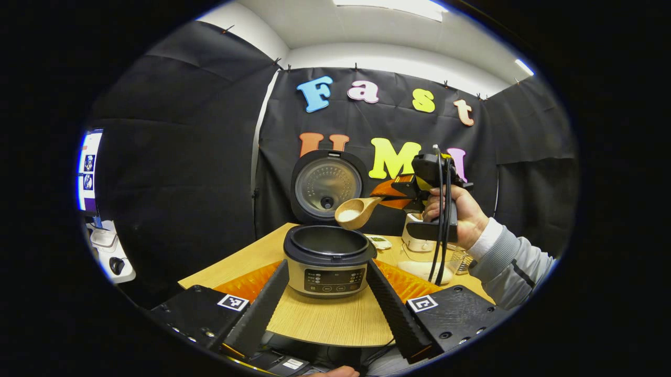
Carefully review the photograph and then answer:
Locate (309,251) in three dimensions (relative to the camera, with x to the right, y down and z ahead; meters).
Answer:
(-0.053, 0.141, 0.316)

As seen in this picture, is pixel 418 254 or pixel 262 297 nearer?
pixel 262 297

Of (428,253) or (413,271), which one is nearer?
(413,271)

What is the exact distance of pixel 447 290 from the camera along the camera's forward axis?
0.212ft

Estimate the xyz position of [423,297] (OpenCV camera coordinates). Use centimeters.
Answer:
(4.9, 6.8, 6.5)

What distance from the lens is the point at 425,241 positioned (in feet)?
1.98

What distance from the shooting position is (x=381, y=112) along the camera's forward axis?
0.94 metres

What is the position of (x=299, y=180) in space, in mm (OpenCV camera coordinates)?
(-100, -31, 455)

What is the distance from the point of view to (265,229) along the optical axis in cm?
101.9

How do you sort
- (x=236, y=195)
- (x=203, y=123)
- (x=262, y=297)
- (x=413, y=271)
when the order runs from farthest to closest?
(x=236, y=195) > (x=203, y=123) > (x=413, y=271) > (x=262, y=297)

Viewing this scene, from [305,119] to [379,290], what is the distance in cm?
109.7

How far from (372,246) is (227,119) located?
98.0cm

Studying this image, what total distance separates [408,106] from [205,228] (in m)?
1.50

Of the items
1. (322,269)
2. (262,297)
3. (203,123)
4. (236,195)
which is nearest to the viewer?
(262,297)

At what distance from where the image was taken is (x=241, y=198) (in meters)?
0.92

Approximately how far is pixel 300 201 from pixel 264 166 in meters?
0.66

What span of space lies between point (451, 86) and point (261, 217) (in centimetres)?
185.3

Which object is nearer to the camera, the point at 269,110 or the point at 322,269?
the point at 322,269

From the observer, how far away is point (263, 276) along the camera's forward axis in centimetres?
10.5

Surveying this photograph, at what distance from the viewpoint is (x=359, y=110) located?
0.96 meters

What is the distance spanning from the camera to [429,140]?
92.2 centimetres

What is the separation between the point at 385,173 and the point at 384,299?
3.072ft

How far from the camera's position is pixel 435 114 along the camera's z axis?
89.9cm
